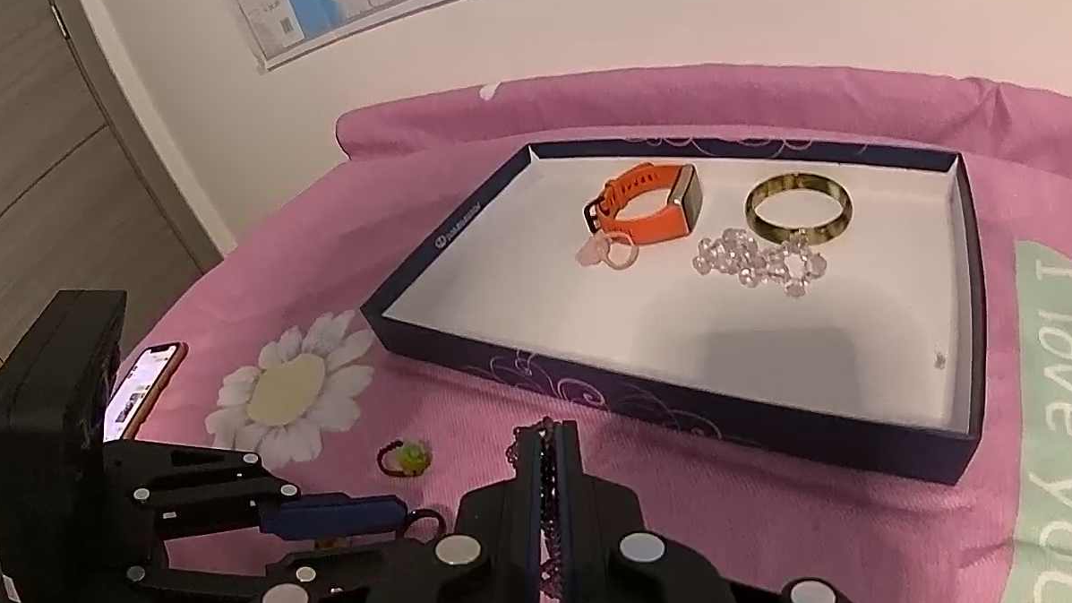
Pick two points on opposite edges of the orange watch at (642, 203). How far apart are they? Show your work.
Physical size: about 6.7 cm
Opposite edges: (587, 203), (701, 203)
Size in pixels = 701 - 587 = 114 px
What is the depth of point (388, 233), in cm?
42.0
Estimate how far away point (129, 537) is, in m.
0.14
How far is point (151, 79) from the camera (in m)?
1.02
